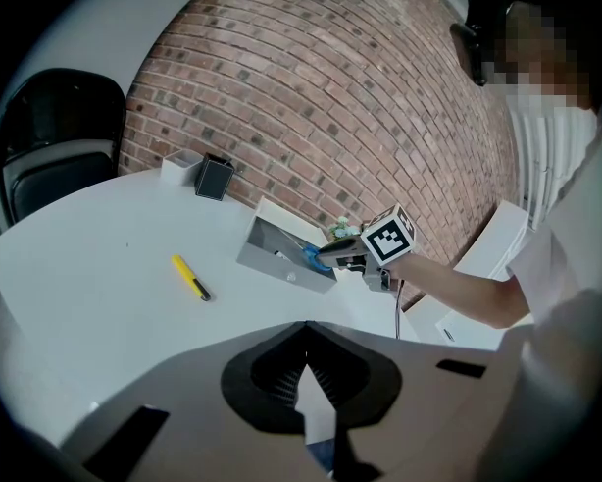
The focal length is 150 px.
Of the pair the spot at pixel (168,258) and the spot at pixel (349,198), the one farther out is the spot at pixel (349,198).
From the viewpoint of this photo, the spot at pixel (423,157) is 50.9 cm away.
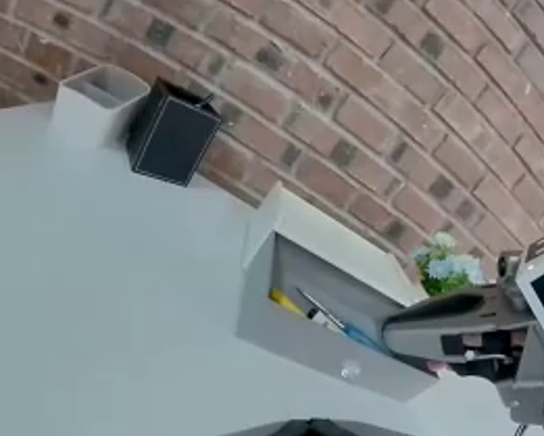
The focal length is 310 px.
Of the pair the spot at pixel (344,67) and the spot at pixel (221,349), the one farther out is the spot at pixel (344,67).
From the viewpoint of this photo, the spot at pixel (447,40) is 45.1 cm away.
